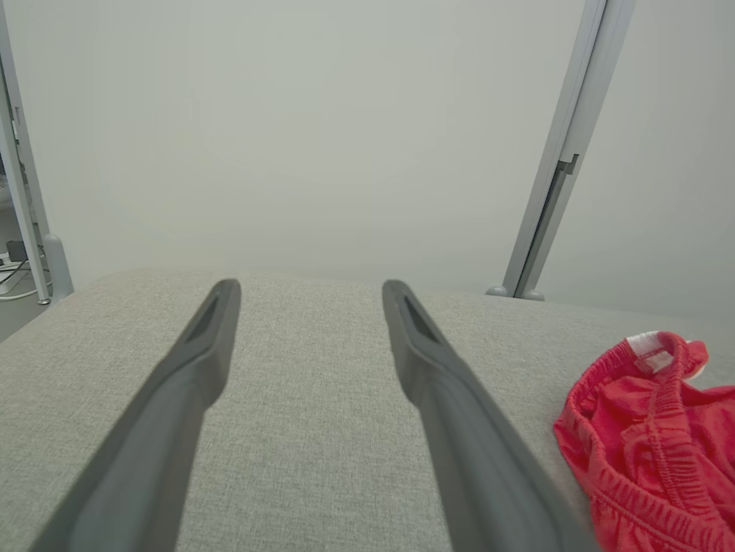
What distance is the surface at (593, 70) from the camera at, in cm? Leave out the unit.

61.2

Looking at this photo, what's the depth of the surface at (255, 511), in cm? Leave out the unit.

20.0

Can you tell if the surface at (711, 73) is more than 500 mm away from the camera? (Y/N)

Y

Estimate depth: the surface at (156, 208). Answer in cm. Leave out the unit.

72.2

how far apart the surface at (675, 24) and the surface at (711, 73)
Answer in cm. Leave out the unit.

9.9

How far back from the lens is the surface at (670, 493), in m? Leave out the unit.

0.201

